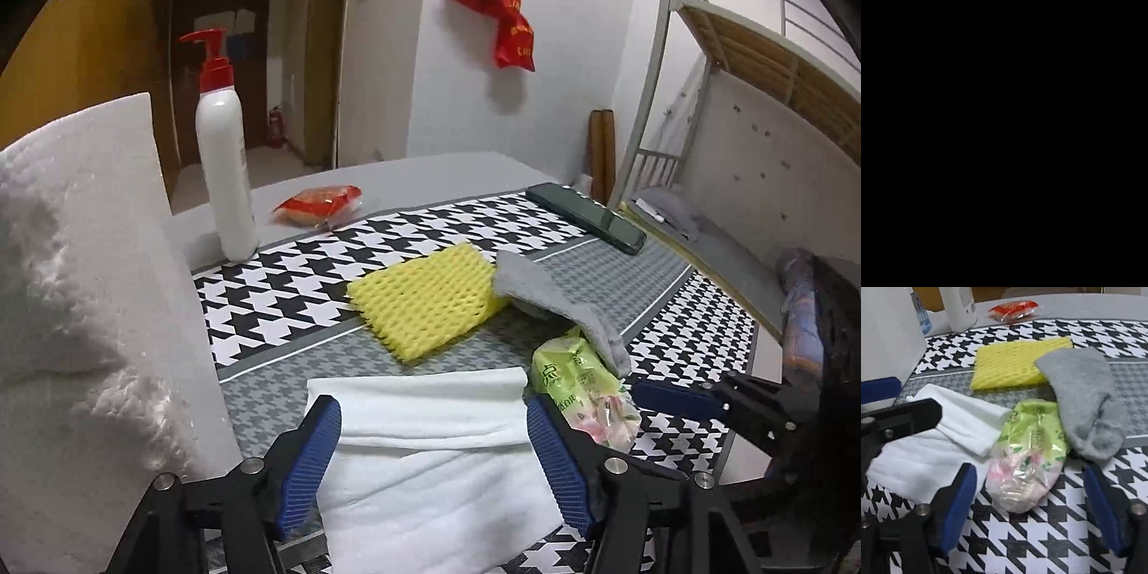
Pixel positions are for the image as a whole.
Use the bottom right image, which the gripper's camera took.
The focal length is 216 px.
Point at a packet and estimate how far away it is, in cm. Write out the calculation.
Position in the image: (1029, 450)
Edges: (1006, 511), (1050, 401)
Size in the image = sqrt((1050 - 1006)**2 + (511 - 401)**2) = 118 px
Actual size ~ 7.5 cm
Distance = focal length * actual size / size in the image = 216 * 7.5 / 118 = 13.7 cm
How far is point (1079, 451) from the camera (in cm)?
13.1
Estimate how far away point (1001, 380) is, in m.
0.203
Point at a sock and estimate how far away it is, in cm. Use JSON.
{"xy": [1086, 404], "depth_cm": 14.4}
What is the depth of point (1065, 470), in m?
0.145
